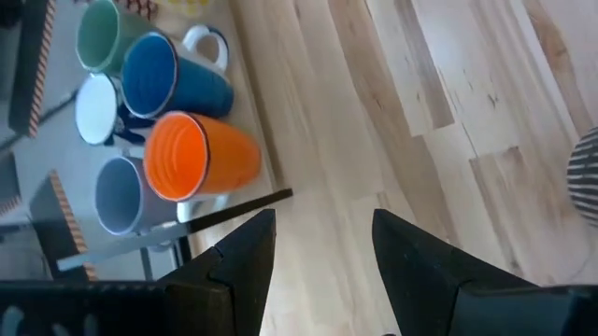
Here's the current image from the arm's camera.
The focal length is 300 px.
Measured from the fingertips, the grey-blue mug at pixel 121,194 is 0.334 meters away.
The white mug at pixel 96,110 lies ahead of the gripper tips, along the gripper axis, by 0.239 meters.
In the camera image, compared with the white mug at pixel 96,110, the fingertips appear lower.
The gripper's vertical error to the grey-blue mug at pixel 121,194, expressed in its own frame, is 0.093 meters down.
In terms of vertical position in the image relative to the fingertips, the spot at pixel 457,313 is further down.
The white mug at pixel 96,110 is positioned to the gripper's left.
